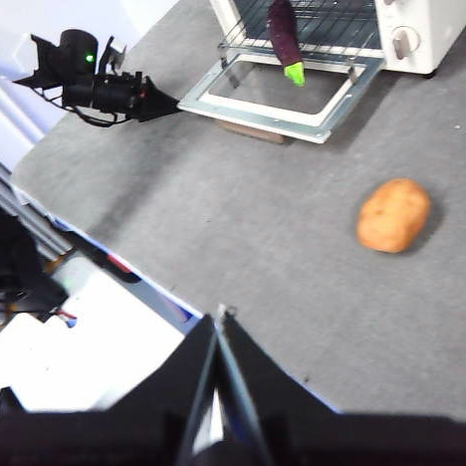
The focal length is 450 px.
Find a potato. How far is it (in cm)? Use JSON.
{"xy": [392, 213], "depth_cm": 46.4}
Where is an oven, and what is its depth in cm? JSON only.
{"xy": [390, 24], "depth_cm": 55.7}
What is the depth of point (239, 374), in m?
0.093
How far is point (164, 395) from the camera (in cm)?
8.4
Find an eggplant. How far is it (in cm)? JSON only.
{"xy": [283, 38], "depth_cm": 62.3}
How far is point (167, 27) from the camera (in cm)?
100.4
